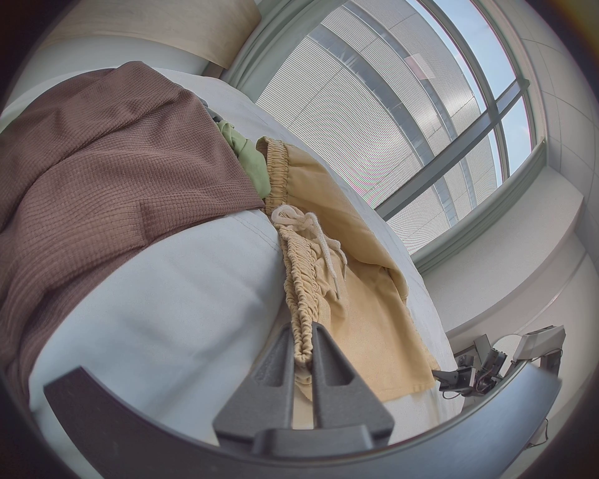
* **the spot at (392, 235) camera range:** 106.2 centimeters
* **farther object (the spot at (445, 291) | the spot at (256, 354)):** the spot at (445, 291)
* **camera-to-spot at (394, 287) distance:** 25.7 centimeters
* **foreground pick, the spot at (306, 189) vs the spot at (290, 209):** the spot at (290, 209)
* **range to the spot at (395, 187):** 127.7 centimeters
